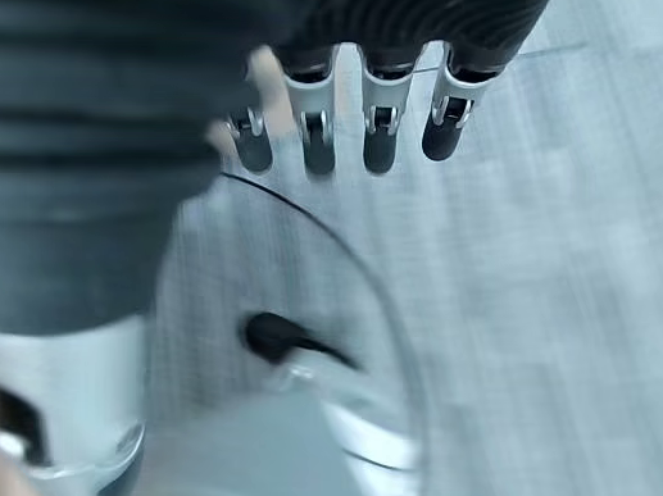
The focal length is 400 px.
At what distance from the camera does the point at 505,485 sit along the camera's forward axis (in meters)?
0.559

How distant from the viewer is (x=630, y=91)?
2.202ft

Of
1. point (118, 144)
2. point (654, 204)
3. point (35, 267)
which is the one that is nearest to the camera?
point (118, 144)

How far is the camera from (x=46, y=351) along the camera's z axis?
116 millimetres

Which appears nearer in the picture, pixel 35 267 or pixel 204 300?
pixel 35 267

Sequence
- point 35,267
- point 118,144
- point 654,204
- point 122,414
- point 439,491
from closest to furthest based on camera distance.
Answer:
point 118,144
point 35,267
point 122,414
point 439,491
point 654,204

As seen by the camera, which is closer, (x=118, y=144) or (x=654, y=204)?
(x=118, y=144)

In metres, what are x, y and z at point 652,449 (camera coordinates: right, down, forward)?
(0.426, 0.269, 0.567)

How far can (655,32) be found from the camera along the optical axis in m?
0.692

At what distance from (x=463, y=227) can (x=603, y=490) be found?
392 mm

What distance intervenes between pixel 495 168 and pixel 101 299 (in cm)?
63.7

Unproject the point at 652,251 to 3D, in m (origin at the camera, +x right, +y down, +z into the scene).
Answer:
(0.459, 0.006, 0.621)

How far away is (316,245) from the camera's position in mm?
623

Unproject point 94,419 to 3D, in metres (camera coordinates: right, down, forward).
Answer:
(-0.088, 0.064, 0.144)

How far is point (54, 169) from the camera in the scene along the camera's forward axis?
57mm

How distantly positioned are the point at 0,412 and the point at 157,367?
0.498m

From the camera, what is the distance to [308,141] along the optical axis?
0.183 metres

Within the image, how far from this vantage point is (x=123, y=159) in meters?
0.059

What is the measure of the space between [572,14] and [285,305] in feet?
2.172

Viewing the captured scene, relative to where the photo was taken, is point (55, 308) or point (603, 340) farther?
point (603, 340)

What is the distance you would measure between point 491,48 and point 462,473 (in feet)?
2.006

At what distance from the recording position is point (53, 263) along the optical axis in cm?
9.5

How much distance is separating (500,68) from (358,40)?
3.8 centimetres
